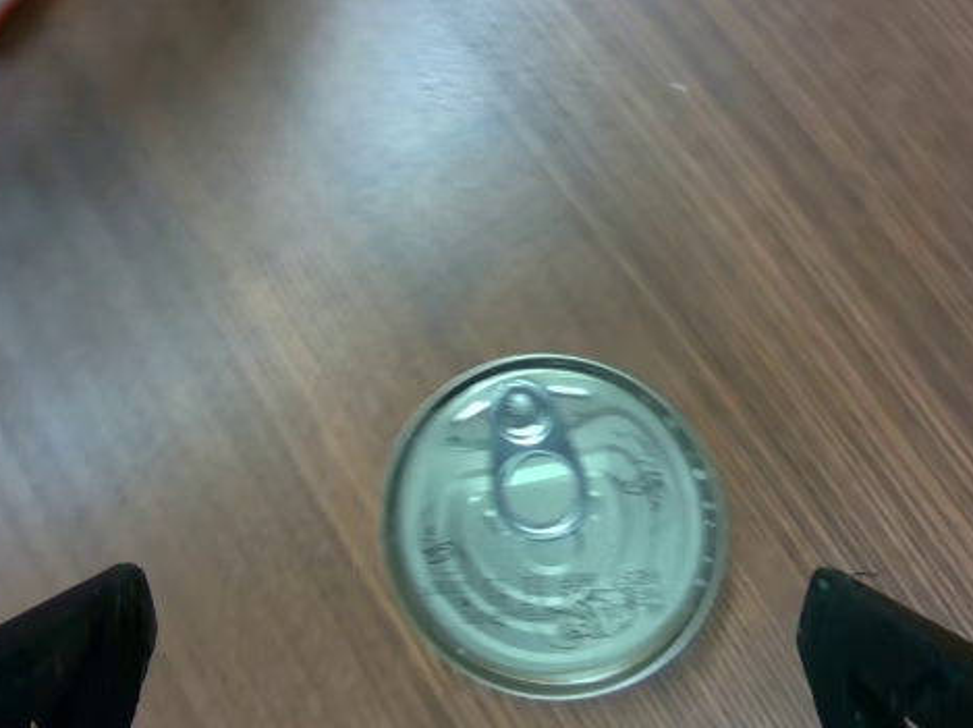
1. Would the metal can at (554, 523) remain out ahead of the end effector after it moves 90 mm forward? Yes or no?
No.
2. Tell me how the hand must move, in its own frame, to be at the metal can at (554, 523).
18 mm right, 32 mm down, 57 mm forward.
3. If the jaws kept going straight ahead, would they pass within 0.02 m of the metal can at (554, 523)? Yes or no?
No.
